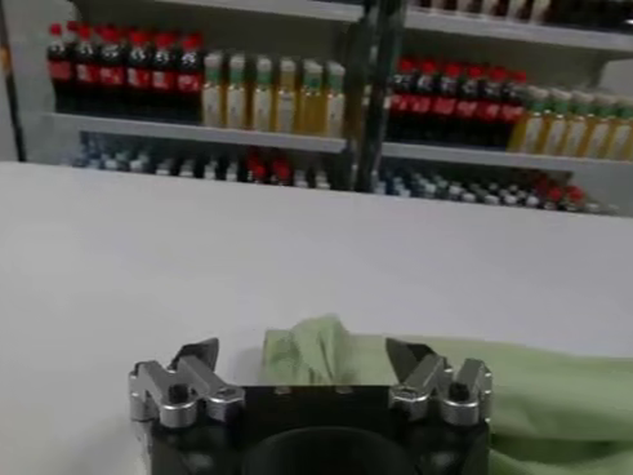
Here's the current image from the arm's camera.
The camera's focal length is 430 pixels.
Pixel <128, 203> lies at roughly 0.48 m from the camera.
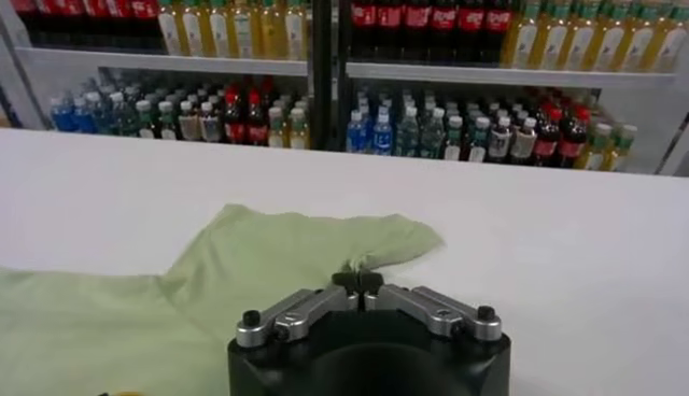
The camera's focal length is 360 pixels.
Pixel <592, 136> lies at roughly 1.04 m from the camera.
